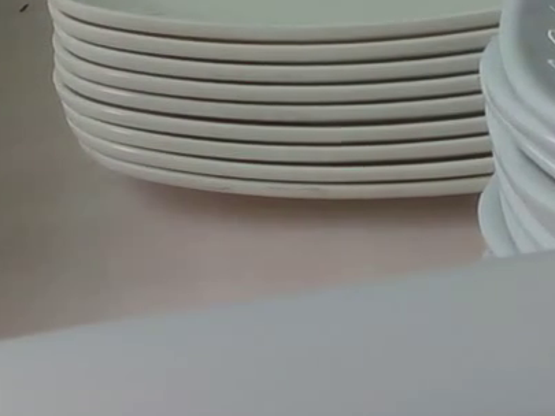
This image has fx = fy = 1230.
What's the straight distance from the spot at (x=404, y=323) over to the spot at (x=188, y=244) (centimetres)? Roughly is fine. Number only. 27
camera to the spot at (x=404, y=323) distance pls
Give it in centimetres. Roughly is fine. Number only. 15
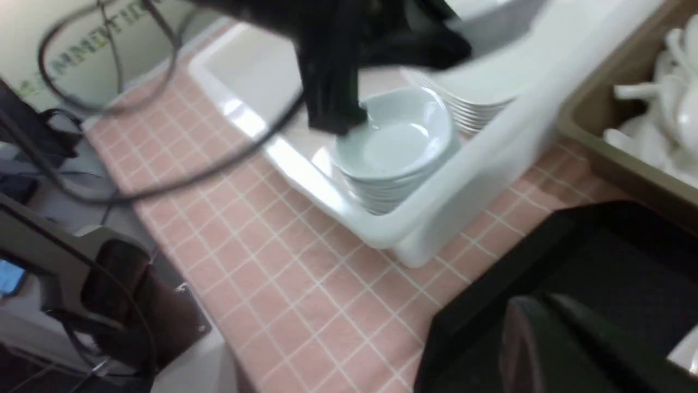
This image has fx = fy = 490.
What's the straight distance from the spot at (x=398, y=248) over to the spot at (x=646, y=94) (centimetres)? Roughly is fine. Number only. 29
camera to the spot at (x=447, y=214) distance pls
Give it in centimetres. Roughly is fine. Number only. 49
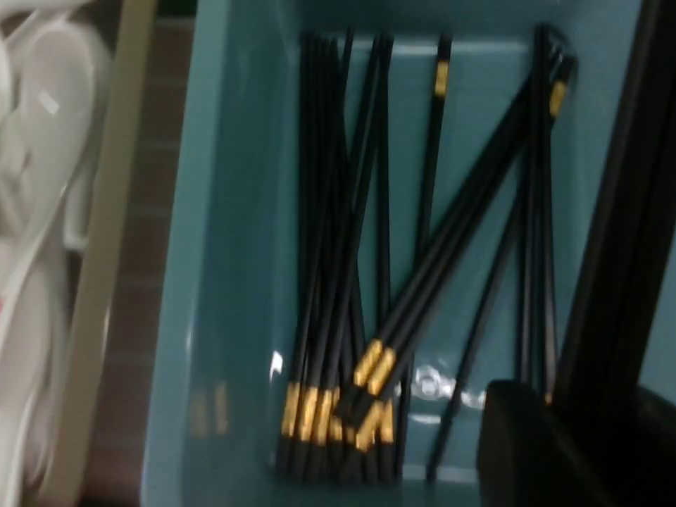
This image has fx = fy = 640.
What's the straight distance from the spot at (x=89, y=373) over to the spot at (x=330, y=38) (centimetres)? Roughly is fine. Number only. 23
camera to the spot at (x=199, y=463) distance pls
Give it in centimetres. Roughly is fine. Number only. 23
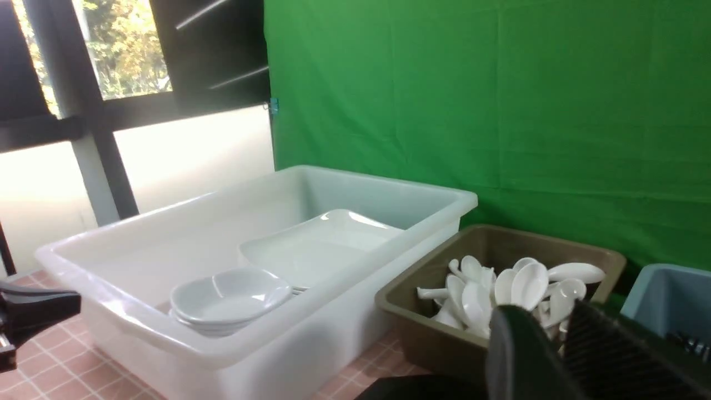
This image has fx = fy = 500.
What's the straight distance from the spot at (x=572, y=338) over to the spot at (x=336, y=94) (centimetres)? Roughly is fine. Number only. 86
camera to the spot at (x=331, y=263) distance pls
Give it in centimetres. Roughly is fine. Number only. 75
